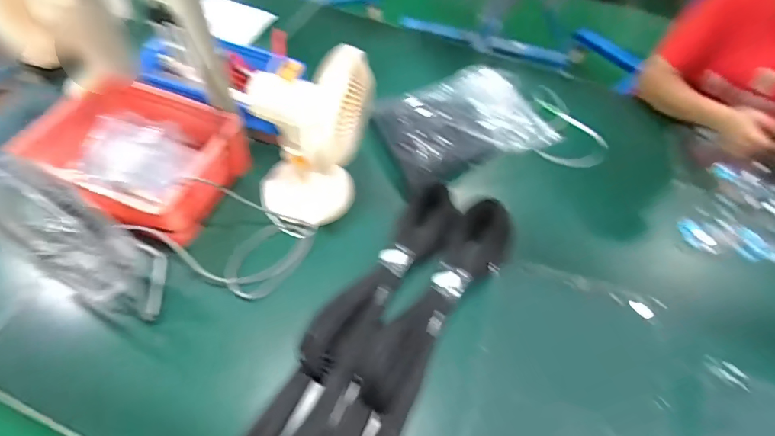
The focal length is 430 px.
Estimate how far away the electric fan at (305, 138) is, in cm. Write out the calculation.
Edges: (334, 46), (333, 221)
True span ≈ 31.9 cm
Apparent span = sqrt((334 - 333)^2 + (221 - 46)^2) = 175 px
Distance = focal length * true span / apparent span = 430 * 31.9 / 175 = 78.4 cm
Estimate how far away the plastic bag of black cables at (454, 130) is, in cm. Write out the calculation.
Edges: (400, 189), (560, 133)
True span ≈ 39.3 cm
Apparent span = sqrt((560 - 400)^2 + (189 - 133)^2) = 170 px
Distance = focal length * true span / apparent span = 430 * 39.3 / 170 = 99.4 cm
